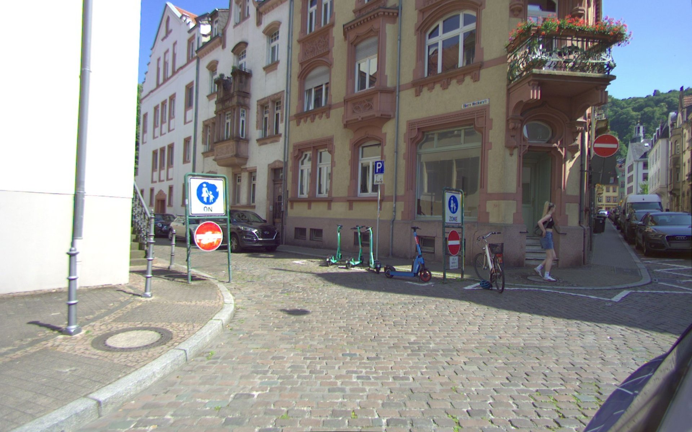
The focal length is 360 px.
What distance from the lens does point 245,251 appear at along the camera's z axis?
46.0ft

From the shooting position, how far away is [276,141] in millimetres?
17575

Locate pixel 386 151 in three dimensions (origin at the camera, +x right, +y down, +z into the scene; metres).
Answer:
(1.60, -2.06, 12.74)

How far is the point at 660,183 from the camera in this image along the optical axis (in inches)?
2350

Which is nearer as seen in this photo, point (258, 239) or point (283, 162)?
point (258, 239)

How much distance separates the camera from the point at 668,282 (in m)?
8.37

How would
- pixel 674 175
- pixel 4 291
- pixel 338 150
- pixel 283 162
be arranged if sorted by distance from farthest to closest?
1. pixel 674 175
2. pixel 283 162
3. pixel 338 150
4. pixel 4 291

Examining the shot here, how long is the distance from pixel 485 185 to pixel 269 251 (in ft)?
28.2

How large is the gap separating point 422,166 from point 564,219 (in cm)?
471

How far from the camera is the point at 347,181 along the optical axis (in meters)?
14.1

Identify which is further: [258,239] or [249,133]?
[249,133]

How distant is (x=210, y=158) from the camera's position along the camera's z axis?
22.8 meters

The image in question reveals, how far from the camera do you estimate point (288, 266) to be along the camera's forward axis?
33.2 feet

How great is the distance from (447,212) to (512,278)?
2262mm

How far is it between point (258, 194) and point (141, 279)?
1167 centimetres

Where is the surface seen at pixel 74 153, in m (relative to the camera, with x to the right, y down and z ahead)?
(-4.42, -0.93, 5.92)

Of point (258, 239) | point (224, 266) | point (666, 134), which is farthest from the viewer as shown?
point (666, 134)

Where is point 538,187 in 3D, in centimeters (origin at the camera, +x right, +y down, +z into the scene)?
(599, -71, 1089)

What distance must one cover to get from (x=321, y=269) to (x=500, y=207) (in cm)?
523

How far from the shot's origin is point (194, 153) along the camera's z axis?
24.2 meters

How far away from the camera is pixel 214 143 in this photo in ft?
66.6

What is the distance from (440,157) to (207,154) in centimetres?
1554

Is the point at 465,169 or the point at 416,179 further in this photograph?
the point at 465,169
